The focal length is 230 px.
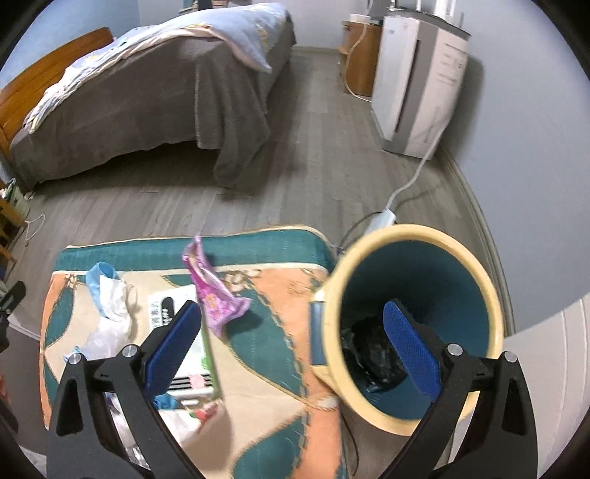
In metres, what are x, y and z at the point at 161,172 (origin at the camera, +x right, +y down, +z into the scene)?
(-0.506, -0.266, 0.746)

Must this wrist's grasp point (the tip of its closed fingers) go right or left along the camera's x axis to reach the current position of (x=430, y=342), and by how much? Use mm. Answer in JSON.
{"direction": "right", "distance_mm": 52}

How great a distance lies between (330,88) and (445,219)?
3.686 ft

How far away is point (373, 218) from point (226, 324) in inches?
18.92

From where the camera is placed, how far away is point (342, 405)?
0.19 m

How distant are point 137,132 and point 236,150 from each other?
0.37m

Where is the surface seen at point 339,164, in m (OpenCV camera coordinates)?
(0.167, -0.268, 0.751)

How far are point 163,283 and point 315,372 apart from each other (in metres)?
0.21

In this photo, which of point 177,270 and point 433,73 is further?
point 433,73

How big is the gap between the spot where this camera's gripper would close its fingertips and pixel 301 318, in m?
0.12

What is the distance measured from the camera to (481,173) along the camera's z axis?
53.2 cm

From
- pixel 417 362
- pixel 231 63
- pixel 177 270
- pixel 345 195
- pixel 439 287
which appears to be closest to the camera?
pixel 417 362

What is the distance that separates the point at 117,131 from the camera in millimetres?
559

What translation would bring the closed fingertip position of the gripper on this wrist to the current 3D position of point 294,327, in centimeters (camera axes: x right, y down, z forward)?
(0.1, 5.7, 10.3)

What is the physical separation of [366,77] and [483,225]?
1084 millimetres

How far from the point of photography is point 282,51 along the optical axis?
3.579 feet

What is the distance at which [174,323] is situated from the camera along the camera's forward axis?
8.4 centimetres

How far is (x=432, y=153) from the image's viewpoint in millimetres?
771

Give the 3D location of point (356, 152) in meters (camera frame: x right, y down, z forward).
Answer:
(0.246, -0.338, 0.796)

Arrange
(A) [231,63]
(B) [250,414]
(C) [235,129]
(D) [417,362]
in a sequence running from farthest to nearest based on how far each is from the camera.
1. (C) [235,129]
2. (A) [231,63]
3. (B) [250,414]
4. (D) [417,362]

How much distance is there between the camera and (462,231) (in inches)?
23.55

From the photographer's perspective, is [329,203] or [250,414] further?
[329,203]

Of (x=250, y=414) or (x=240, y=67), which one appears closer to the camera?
(x=250, y=414)

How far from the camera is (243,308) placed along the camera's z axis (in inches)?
8.67

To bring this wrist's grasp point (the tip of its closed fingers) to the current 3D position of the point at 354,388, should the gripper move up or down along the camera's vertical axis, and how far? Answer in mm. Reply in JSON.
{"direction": "down", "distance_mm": 98}

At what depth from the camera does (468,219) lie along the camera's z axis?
1.973 feet

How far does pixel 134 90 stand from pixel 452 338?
987 mm
